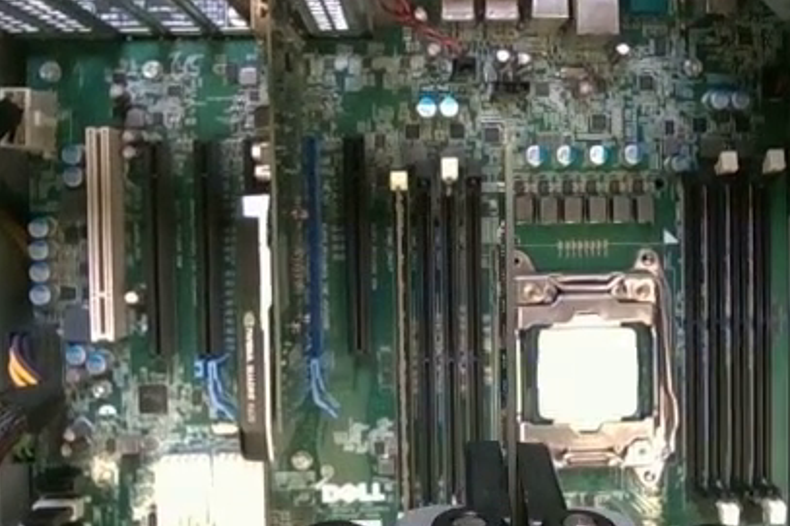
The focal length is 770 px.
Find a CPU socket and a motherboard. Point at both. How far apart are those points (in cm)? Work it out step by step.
CPU socket: at (598, 406), depth: about 32.2 cm
Motherboard: at (327, 263), depth: about 32.2 cm
Difference in the image plane: about 12.9 cm
Depth difference = 32.2 - 32.2 = 0.0 cm
Total distance = sqrt(difference in the image plane^2 + depth difference^2) = sqrt(12.9^2 + 0.0^2) = 12.9 cm
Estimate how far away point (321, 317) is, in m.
0.321
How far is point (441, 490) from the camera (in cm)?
32.1
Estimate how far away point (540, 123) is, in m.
0.325
